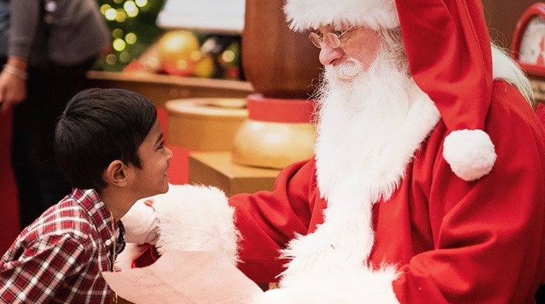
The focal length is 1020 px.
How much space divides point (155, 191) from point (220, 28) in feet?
7.88

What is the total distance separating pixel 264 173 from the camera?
2656 millimetres

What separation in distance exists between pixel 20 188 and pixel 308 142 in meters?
1.43

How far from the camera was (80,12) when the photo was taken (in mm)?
3641

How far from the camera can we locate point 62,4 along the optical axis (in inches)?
142

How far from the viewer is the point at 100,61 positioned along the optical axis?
4463 mm

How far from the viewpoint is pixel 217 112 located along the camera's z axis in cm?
311

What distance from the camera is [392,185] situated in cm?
183

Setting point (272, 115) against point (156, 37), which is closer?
point (272, 115)

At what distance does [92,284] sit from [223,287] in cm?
22

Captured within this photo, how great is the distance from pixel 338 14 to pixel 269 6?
2.87ft

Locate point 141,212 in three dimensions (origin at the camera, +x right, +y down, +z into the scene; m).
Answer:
(-0.26, 0.12, 2.04)

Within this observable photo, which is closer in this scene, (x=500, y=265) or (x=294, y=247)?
(x=500, y=265)

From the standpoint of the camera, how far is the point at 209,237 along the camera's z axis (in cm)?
205

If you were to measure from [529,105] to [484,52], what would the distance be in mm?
132

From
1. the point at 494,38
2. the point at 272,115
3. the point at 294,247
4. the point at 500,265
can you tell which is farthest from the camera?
the point at 494,38

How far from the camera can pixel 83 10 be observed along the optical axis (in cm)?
365

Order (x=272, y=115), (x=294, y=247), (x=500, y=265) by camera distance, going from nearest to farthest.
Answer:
(x=500, y=265) → (x=294, y=247) → (x=272, y=115)

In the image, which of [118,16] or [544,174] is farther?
[118,16]

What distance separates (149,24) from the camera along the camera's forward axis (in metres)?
4.56

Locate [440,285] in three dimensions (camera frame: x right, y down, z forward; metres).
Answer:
(0.27, 0.21, 1.62)

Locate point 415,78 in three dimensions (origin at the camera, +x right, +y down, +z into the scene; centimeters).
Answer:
(25, -13, 181)

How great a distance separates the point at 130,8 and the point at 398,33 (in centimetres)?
275
